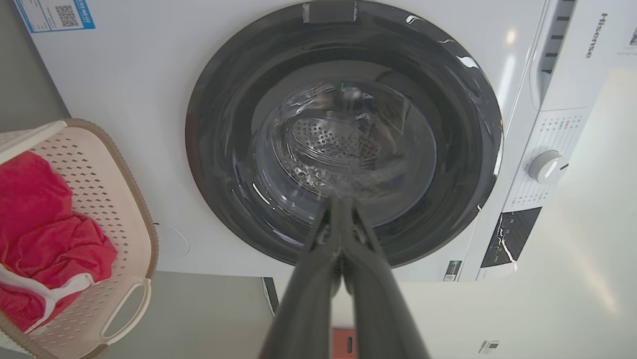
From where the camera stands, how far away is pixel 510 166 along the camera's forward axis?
520 mm

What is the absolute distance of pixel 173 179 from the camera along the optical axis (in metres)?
0.595

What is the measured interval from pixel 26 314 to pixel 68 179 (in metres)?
0.213

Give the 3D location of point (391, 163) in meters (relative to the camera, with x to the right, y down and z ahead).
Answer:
(0.135, -0.028, 0.552)

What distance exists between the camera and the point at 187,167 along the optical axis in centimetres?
57.2

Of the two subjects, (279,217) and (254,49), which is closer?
(254,49)

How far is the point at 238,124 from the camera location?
0.505 metres

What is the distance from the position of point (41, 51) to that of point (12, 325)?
0.400 meters

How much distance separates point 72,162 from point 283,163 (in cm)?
33.1

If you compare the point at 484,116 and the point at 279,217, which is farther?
the point at 279,217

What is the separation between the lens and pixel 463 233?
60.1 centimetres

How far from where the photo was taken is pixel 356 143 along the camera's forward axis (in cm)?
55.8

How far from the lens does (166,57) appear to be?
473 millimetres

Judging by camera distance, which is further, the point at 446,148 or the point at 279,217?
the point at 279,217

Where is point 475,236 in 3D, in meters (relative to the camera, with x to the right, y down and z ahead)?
(0.329, 0.120, 0.608)

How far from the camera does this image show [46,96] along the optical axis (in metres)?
0.525

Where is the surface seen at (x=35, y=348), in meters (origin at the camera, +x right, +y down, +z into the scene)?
(-0.332, 0.198, 0.364)

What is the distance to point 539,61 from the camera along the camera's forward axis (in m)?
0.431

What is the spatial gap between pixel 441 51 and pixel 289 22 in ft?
0.696

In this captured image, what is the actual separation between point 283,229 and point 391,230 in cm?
21.5

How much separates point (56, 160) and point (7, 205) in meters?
0.089
